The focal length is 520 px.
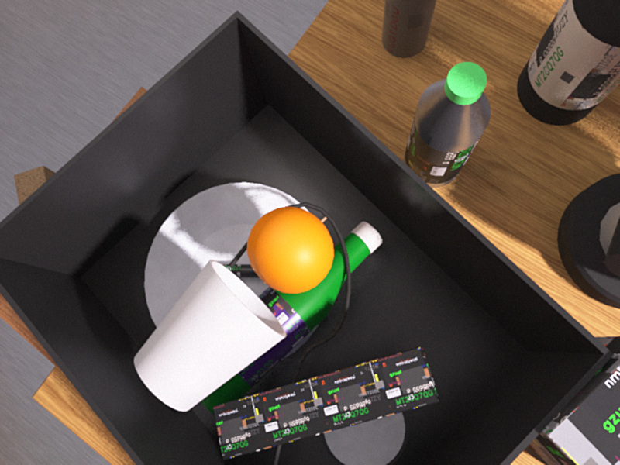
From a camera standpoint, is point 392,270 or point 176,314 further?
point 392,270

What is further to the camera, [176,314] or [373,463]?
[373,463]

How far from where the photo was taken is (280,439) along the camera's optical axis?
41.8 cm

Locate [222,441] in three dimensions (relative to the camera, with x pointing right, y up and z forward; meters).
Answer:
(-0.072, -0.172, 0.429)

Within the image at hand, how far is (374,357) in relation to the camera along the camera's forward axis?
0.54 meters

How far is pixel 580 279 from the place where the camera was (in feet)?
1.71

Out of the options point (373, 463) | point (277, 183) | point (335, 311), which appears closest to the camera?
point (373, 463)

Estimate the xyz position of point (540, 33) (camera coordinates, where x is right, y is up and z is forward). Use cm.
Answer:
(26.7, 23.0, 60.4)

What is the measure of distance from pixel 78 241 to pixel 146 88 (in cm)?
110.9

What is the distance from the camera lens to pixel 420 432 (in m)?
0.52

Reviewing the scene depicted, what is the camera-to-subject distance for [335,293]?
509 millimetres

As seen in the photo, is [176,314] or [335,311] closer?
[176,314]

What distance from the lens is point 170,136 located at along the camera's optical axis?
0.51m

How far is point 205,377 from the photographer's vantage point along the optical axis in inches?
15.97

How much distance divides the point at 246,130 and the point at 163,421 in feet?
1.06

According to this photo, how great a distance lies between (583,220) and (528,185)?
0.07 m

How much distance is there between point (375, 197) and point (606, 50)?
0.785ft

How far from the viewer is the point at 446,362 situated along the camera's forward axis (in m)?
0.53

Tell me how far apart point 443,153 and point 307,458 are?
1.077 ft

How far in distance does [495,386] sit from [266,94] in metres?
0.39

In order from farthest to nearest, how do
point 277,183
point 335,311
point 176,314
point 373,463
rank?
point 277,183
point 335,311
point 373,463
point 176,314

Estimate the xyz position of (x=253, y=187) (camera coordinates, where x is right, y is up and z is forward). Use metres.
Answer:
(-0.062, 0.050, 0.571)

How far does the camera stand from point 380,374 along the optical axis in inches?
16.11
